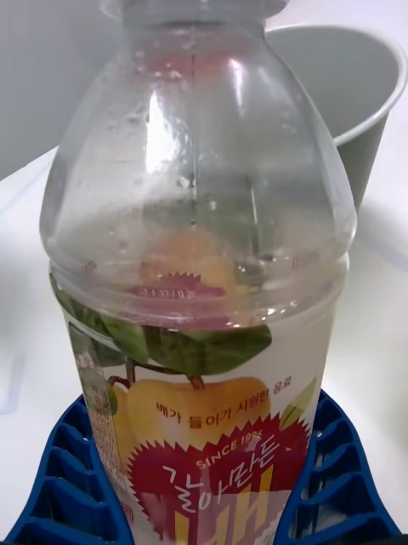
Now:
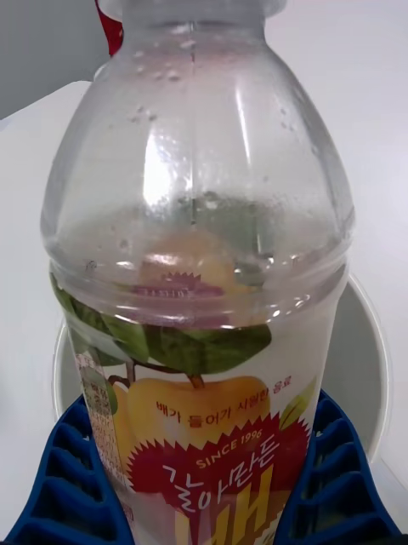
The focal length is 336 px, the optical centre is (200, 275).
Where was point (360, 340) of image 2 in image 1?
[380, 69]
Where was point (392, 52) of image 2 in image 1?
[389, 24]
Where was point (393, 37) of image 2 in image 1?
[388, 16]
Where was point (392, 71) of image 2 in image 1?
[392, 34]
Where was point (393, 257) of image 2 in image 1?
out of view
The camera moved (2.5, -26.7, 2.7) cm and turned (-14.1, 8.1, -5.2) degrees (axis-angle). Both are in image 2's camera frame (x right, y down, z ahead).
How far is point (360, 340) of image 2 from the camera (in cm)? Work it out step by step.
In image 1: (380, 69)
Lens distortion: small
With the camera's turn undone = (380, 69) rotated by (14.1, -8.1, 5.2) degrees = (375, -26)
Disparity in y = -26 - 340 = -366 px
Pixels from centre = -26 - 275 = -301 px
Depth = (focal length * move down - pixels from centre * move ahead) / disparity = (336 * (-26.7) - (-301) * 2.7) / (-366) = (-8971.2 - (-812.7)) / (-366) = -8158.5 / (-366) = 22.3 cm
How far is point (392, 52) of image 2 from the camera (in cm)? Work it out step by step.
In image 1: (389, 24)
Lens distortion: small
With the camera's turn undone = (389, 24) rotated by (14.1, -8.1, 5.2) degrees = (396, -85)
Disparity in y = -85 - 52 = -137 px
Pixels from centre = -85 - 275 = -360 px
Depth = (focal length * move down - pixels from centre * move ahead) / disparity = (336 * (-26.7) - (-360) * 2.7) / (-137) = (-8971.2 - (-972)) / (-137) = -7999.2 / (-137) = 58.4 cm
